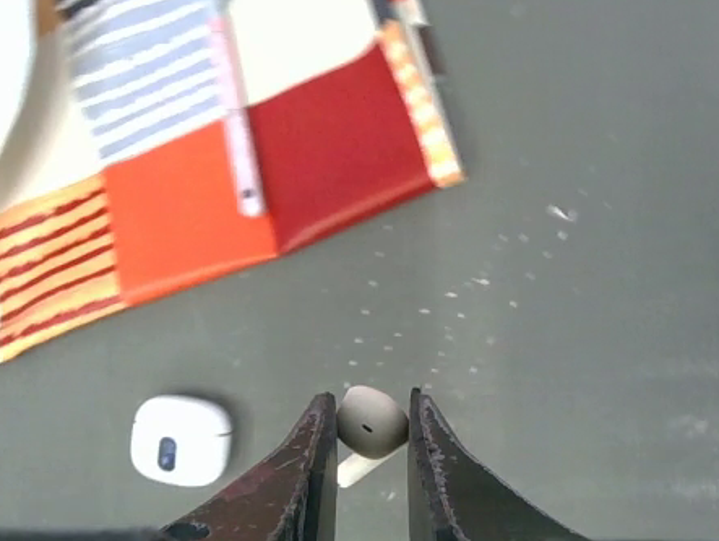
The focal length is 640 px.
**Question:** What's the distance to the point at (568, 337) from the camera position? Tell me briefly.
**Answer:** Approximately 297mm.

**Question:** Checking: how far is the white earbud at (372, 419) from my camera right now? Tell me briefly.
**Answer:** 140mm from the camera.

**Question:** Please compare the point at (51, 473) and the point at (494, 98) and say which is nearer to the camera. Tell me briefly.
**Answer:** I'd say the point at (494, 98).

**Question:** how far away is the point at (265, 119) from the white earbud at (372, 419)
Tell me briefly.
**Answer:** I'd say 247mm.

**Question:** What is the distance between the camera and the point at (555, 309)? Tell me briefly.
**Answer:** 301mm or so.

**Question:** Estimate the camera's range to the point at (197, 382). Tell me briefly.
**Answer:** That's 352mm.

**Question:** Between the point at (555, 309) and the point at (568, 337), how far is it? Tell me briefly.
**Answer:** Roughly 15mm.

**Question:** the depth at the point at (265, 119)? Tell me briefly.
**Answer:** I'd estimate 353mm.

